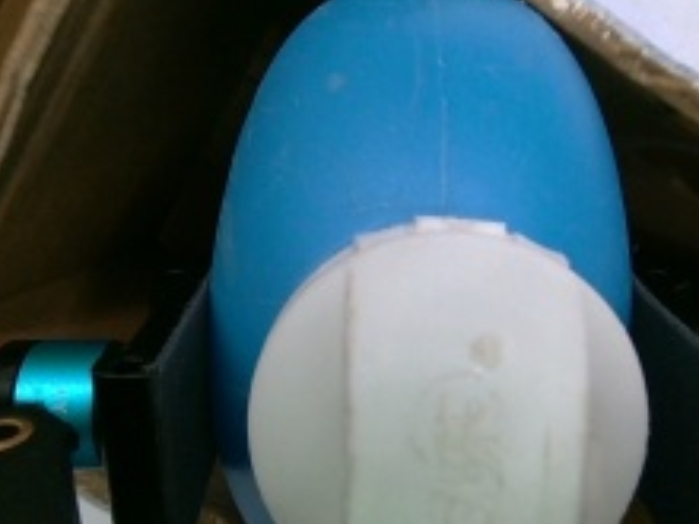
(1) Between the point at (179, 74) and the point at (14, 490), what's the distance?
A. 70 millimetres B. 37 millimetres C. 131 millimetres D. 246 millimetres
Solution: C. 131 millimetres
(2) How far is the point at (179, 487) located from the point at (236, 46)?
A. 164 millimetres B. 316 millimetres
Solution: A. 164 millimetres
(3) If I'm looking through this camera, how far away is the point at (258, 26)?
A. 1930 millimetres B. 229 millimetres C. 948 millimetres D. 466 millimetres
Solution: B. 229 millimetres
